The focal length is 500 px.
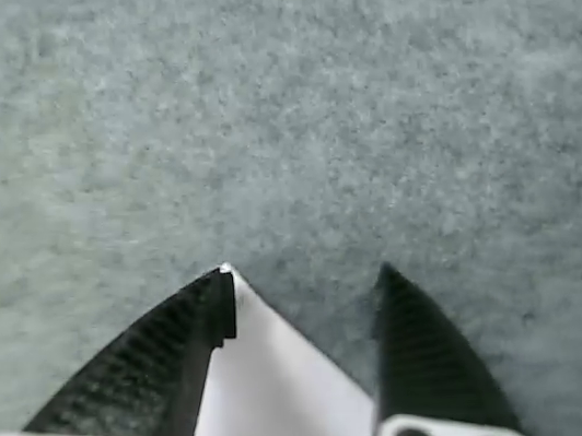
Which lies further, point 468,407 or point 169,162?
point 169,162

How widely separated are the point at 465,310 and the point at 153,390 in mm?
76

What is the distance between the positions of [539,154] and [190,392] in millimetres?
99

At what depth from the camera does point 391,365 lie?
0.10 m

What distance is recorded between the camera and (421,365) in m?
0.10

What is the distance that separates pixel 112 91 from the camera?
0.15 meters

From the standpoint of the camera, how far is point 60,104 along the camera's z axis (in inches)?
5.80

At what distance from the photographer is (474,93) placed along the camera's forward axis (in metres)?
0.13

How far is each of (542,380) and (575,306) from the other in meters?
0.02

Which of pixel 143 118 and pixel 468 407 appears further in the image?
pixel 143 118

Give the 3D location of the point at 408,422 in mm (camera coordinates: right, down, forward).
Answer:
(19, 33, 82)

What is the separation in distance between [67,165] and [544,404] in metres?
0.14

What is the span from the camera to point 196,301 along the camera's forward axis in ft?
0.38

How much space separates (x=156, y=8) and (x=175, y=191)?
0.06 metres

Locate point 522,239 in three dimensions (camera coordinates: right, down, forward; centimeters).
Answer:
(5.6, 0.5, 12.3)

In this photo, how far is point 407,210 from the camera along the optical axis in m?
0.13

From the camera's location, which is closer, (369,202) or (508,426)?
(508,426)

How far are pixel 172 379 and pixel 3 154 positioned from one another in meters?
0.10

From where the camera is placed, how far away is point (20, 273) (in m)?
0.14

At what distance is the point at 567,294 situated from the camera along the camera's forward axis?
0.12m

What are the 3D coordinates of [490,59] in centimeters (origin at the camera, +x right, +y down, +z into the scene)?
(5.1, -4.0, 13.0)
